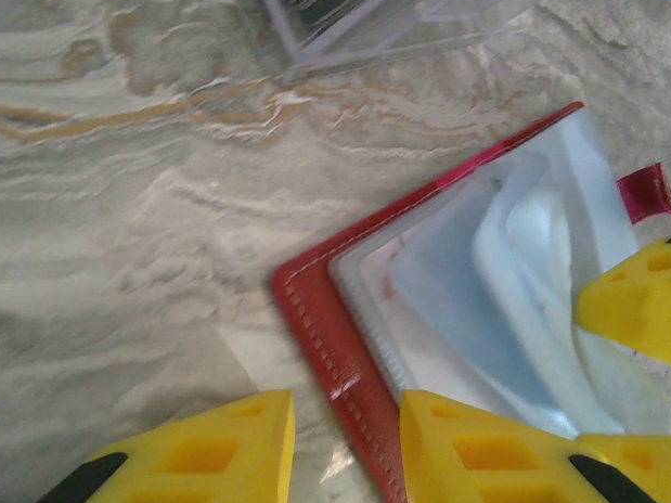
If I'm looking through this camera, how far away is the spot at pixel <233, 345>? 9.3 centimetres
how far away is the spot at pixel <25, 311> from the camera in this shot 7.6 centimetres
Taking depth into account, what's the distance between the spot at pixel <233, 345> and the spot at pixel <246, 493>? 4.1 centimetres
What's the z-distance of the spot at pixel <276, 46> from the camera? 11.0 centimetres
